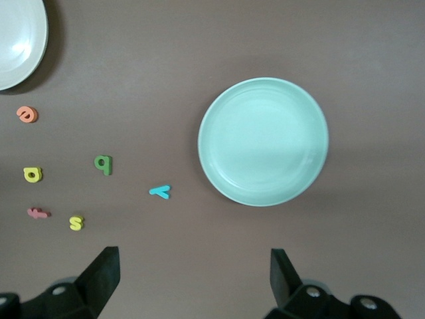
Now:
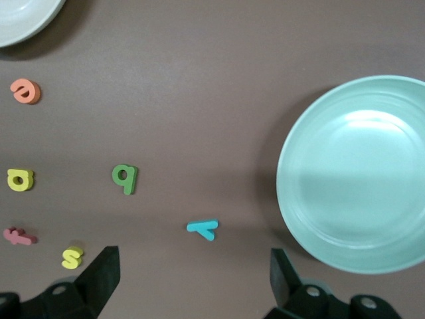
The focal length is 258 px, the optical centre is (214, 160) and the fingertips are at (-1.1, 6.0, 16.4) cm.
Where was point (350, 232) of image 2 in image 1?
[257, 182]
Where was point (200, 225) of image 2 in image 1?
[158, 189]
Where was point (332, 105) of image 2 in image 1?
[230, 99]
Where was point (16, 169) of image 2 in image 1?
[29, 167]
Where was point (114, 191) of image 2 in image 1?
[97, 174]
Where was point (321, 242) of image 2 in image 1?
[237, 190]
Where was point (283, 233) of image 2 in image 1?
[214, 188]
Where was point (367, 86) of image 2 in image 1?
[250, 85]
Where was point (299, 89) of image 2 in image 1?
[209, 91]
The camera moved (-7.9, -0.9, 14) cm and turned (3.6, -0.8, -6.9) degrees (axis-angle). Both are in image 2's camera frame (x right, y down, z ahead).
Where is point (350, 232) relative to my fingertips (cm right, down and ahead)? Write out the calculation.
In image 1: (257, 182)
Lens distortion: small
Without the rotation = (257, 182) rotated by (-3.6, 0.8, 6.9) degrees = (257, 204)
Parallax in x = 257 - 350 = -93 px
Pixels from centre = 257 - 214 = 43 px
Depth = (focal length × move right - pixels from centre × move ahead) / parallax = (258 × (-7.9) - 43 × 14) / (-93) = (-2038.2 - 602) / (-93) = -2640.2 / (-93) = 28.4 cm
Right of the camera ≈ 15.2 cm
Down from the camera ≈ 8.1 cm
Offset = (right, down, depth) - fingertips = (15.2, 8.1, 28.4) - (-1.1, 6.0, 16.4) = (16.3, 2.1, 12.0) cm
Is that point where the fingertips would close? no
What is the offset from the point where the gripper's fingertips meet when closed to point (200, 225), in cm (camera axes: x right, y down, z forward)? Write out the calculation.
In image 1: (158, 189)
Lens distortion: small
Without the rotation = (158, 189) rotated by (-3.6, 0.8, 6.9) degrees = (157, 199)
Parallax in x = 157 - 200 = -43 px
Pixels from centre = 157 - 214 = -57 px
Depth = (focal length × move right - pixels from centre × move ahead) / parallax = (258 × (-7.9) - (-57) × 14) / (-43) = (-2038.2 - (-798)) / (-43) = -1240.2 / (-43) = 28.8 cm
Right of the camera = (x - centre x) × depth / focal length = (200 - 214) × 28.8 / 258 = -1.6 cm
Down from the camera = (y - centre y) × depth / focal length = (225 - 160) × 28.8 / 258 = 7.3 cm
Offset = (right, down, depth) - fingertips = (-1.6, 7.3, 28.8) - (-1.1, 6.0, 16.4) = (-0.5, 1.3, 12.4) cm
Is that point where the fingertips would close? no
